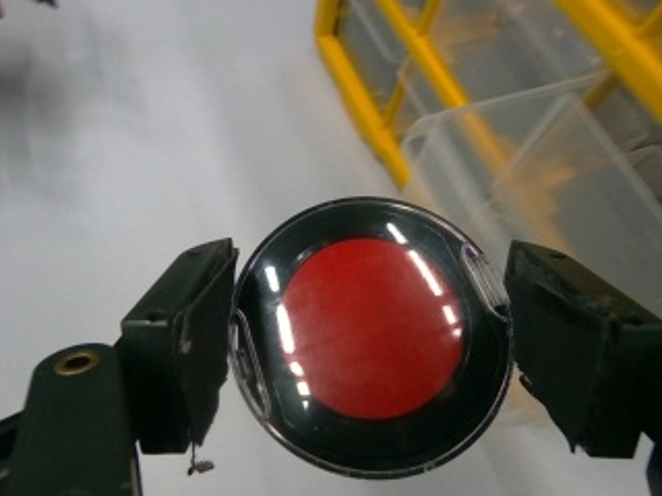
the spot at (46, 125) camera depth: 37.2 cm
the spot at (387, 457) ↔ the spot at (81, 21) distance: 50.3 cm
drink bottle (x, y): drink bottle not found
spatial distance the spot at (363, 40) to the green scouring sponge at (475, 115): not in the image
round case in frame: yep
